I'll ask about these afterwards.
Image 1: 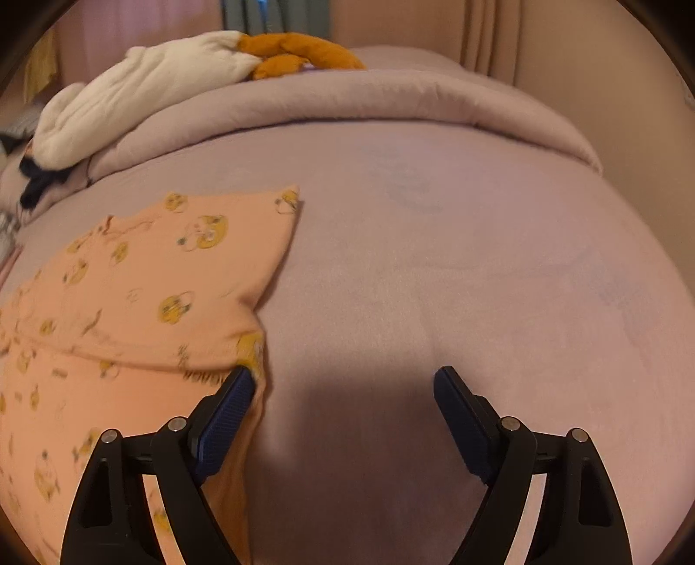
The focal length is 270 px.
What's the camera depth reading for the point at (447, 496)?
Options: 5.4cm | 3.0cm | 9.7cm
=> 9.7cm
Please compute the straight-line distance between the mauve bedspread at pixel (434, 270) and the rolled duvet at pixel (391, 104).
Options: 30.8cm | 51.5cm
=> 30.8cm
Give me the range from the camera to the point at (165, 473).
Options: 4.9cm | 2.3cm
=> 4.9cm
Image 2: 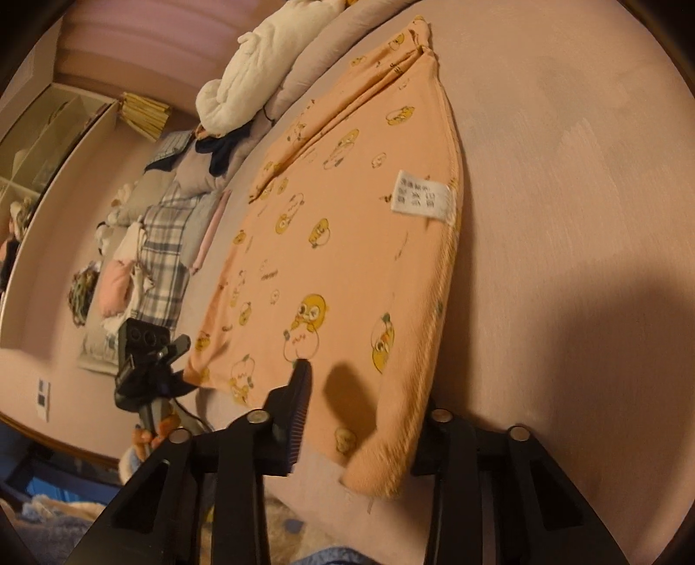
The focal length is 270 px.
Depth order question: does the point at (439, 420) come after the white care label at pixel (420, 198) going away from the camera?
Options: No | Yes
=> No
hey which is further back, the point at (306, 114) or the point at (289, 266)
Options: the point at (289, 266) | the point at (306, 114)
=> the point at (306, 114)
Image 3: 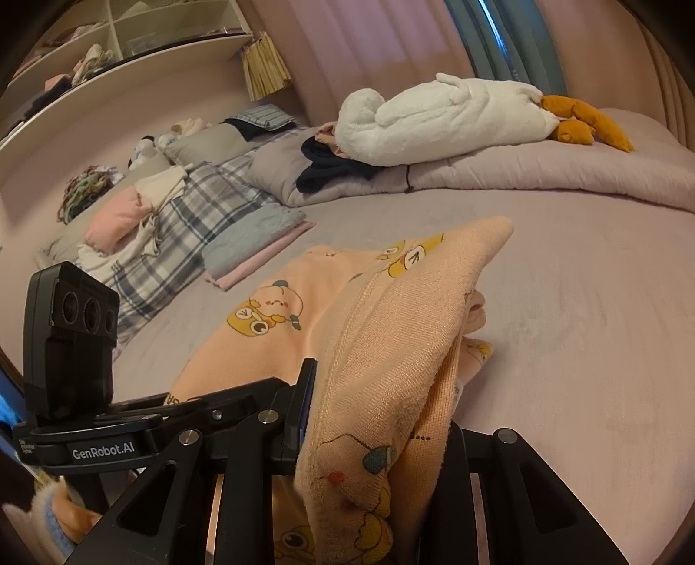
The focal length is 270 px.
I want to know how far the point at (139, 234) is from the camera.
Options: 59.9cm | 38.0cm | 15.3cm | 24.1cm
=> 59.9cm
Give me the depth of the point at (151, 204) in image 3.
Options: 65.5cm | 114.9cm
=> 65.5cm
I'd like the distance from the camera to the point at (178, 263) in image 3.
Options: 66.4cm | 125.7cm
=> 66.4cm
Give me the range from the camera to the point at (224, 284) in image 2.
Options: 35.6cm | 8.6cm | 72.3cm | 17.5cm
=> 35.6cm
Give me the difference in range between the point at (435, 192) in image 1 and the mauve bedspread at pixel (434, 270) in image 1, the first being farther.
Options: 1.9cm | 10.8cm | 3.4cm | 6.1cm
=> 6.1cm
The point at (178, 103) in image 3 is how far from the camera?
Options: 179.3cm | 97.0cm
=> 97.0cm
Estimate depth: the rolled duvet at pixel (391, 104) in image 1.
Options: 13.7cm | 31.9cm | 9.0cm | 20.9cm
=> 31.9cm
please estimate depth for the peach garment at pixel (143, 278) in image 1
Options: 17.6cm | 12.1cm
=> 17.6cm
